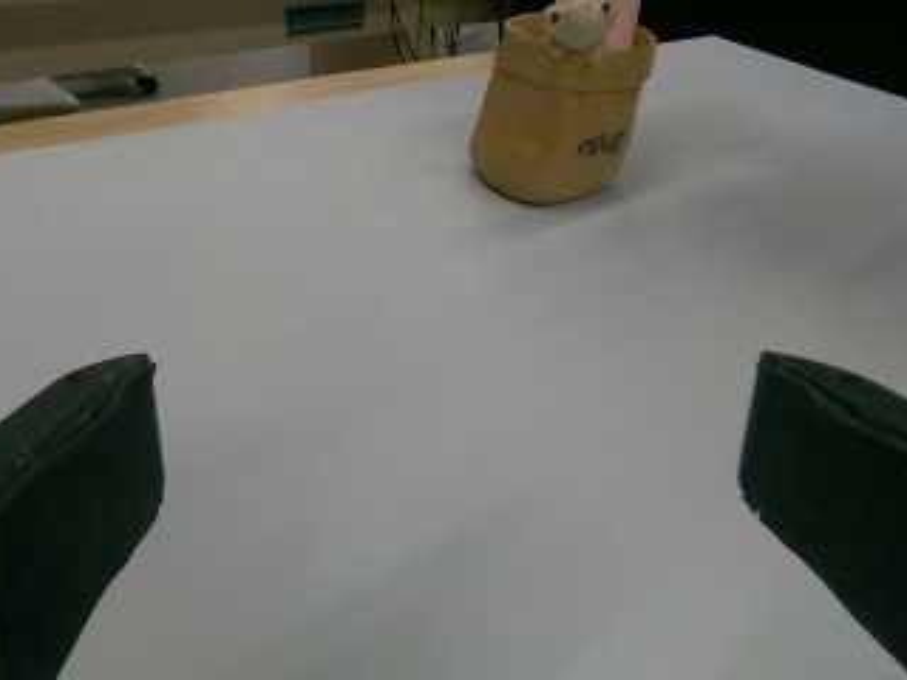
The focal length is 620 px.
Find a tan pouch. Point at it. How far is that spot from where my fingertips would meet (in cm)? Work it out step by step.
Where the fingertips would meet: at (438, 380), depth ≈ 11.4 cm
Tan pouch: at (551, 143), depth ≈ 30.0 cm
Forward = object depth - fingertip depth = 30.0 - 11.4 = 18.6 cm
Right of the fingertips ≈ 7.1 cm
Down from the fingertips ≈ -10.4 cm
Straight-line distance = sqrt(forward^2 + right^2 + down^2) = sqrt(18.6^2 + 7.1^2 + (-10.4)^2) = 22.5 cm
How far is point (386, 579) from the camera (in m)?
0.164
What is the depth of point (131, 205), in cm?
30.2
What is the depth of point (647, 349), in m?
0.242
